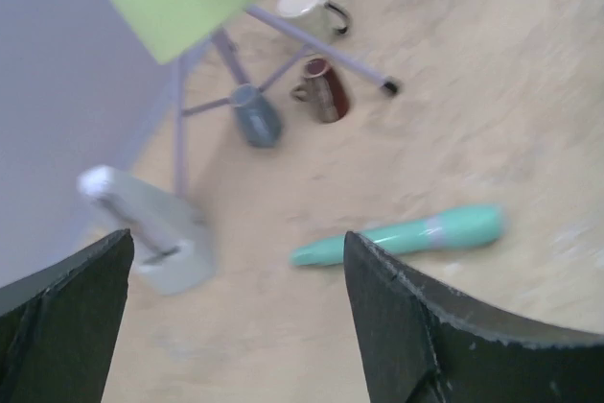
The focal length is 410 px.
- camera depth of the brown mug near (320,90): 23.1 inches
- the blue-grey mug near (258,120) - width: 2.5 inches
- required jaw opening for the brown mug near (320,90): 2.2 inches
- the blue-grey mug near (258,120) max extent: 4.0 inches
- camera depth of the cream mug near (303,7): 27.2 inches
